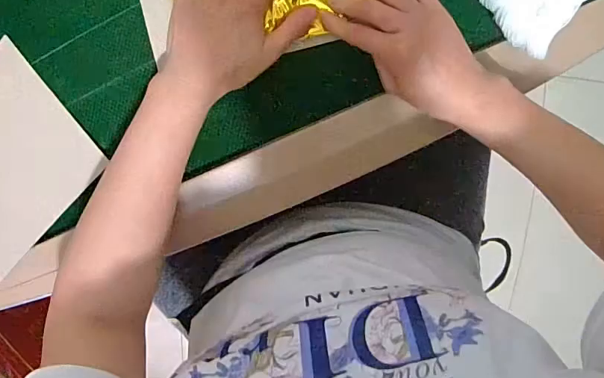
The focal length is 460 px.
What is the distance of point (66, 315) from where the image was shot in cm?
28.9

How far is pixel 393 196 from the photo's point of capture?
0.501 metres

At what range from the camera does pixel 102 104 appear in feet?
1.220

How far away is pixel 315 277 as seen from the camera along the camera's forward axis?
0.352 m

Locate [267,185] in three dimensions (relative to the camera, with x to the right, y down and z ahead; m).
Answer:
(-0.029, -0.003, 0.383)

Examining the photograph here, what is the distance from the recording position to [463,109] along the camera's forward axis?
333mm

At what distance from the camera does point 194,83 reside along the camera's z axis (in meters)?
0.322

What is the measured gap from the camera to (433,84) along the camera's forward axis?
324 millimetres

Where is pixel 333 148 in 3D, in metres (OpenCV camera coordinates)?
(0.026, -0.033, 0.379)

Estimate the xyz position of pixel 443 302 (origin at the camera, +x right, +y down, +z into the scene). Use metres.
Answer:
(0.088, 0.072, 0.272)

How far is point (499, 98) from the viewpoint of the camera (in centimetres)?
32.6

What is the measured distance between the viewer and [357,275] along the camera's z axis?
1.132ft
